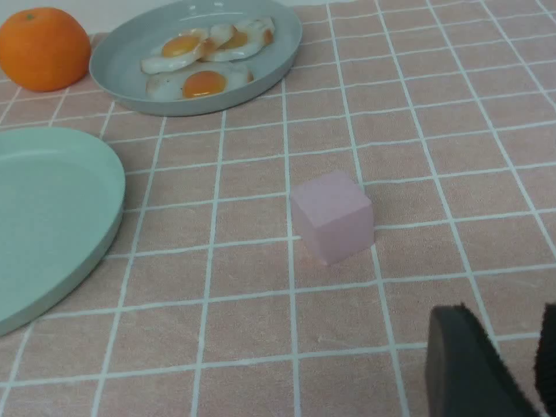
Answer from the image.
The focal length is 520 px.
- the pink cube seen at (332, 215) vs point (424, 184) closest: the pink cube seen at (332, 215)
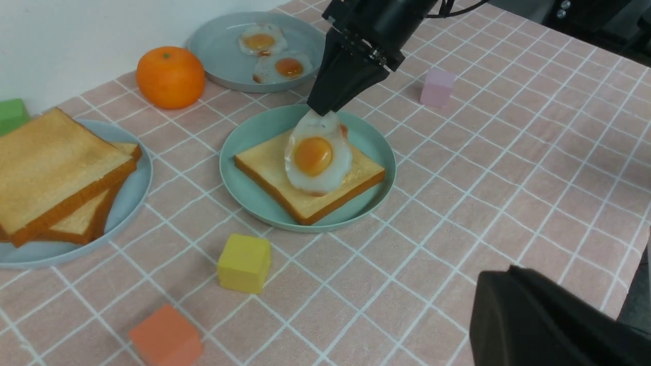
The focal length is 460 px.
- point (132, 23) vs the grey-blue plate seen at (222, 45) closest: point (132, 23)
